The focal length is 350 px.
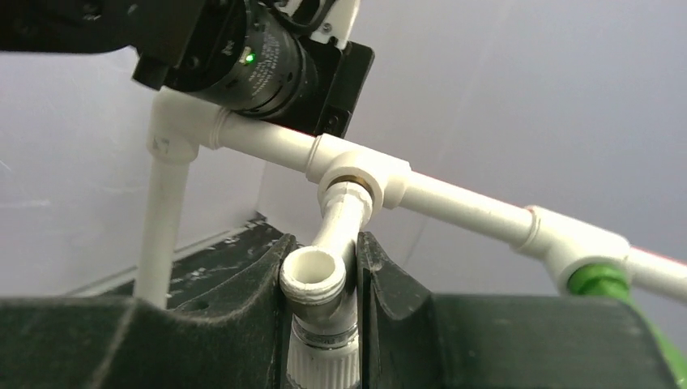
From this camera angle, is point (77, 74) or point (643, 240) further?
point (643, 240)

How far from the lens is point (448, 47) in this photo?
24.44 inches

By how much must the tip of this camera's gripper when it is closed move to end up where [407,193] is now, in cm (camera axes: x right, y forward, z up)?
(4.8, 7.0, 2.1)

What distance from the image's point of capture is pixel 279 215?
2.882 ft

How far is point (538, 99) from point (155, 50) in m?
0.605

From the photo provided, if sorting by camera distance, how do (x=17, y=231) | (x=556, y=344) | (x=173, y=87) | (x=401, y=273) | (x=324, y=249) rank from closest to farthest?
(x=556, y=344) → (x=401, y=273) → (x=324, y=249) → (x=173, y=87) → (x=17, y=231)

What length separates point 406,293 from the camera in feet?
0.262

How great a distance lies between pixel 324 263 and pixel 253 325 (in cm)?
5.1

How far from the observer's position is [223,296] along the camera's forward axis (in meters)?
0.078

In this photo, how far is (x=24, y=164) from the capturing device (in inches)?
17.16

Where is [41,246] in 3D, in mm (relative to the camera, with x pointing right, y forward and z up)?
(-437, 501, -70)

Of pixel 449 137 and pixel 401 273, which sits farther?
pixel 449 137

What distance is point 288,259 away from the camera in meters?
0.111

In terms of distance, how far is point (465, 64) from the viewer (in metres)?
0.614

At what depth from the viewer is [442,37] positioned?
62.2 cm

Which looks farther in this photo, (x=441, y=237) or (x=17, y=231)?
(x=441, y=237)

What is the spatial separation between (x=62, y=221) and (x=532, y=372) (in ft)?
2.115

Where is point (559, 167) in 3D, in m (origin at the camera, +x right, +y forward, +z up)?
(0.358, 0.580, 0.051)

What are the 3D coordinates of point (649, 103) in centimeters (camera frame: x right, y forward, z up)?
(44.7, 50.9, 13.9)

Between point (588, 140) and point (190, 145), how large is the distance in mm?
591

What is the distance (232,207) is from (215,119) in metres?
0.655

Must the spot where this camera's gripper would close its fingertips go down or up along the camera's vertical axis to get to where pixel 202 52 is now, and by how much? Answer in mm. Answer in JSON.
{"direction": "up", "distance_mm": 80}

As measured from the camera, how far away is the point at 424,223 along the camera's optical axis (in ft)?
2.329

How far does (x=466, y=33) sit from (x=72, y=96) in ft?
1.970

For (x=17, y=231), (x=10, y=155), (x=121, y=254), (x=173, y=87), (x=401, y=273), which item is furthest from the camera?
(x=121, y=254)

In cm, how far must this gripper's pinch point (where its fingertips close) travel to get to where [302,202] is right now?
69.5

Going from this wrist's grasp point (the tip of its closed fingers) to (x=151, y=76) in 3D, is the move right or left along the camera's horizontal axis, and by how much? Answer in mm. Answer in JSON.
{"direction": "left", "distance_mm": 74}
